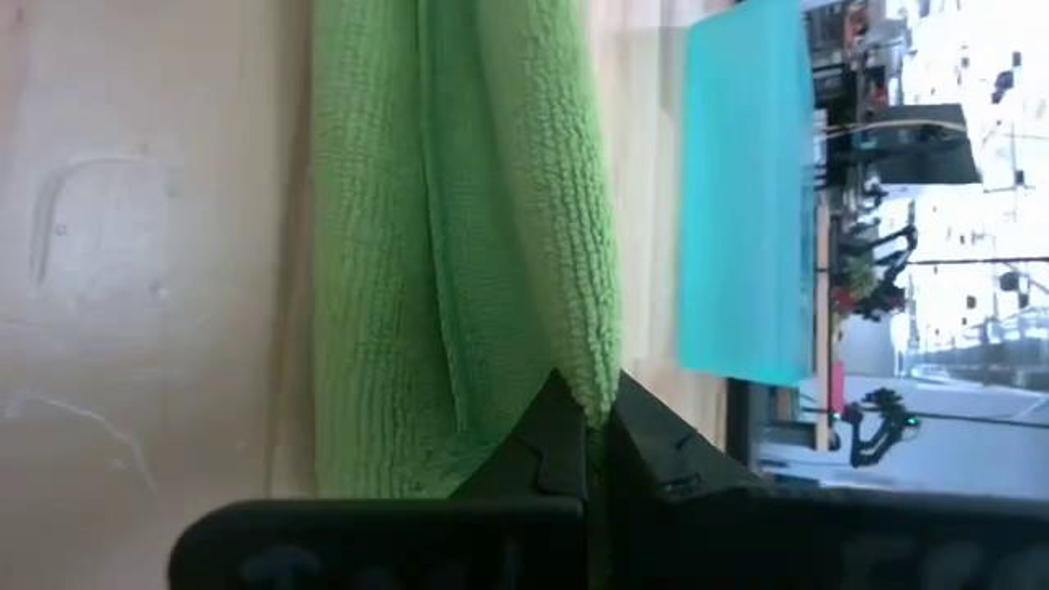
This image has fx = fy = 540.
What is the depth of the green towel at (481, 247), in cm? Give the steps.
True span ≈ 6.1 cm
Opposite edges: (316, 249), (614, 247)
Span in the image = √((614 − 316)² + (249 − 247)²) = 298 px
Depth = focal length × true span ÷ span in the image = 540 × 6.1 ÷ 298 = 11.1 cm
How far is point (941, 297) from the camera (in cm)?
276.3
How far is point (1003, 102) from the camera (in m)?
2.704
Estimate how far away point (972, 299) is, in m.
2.720
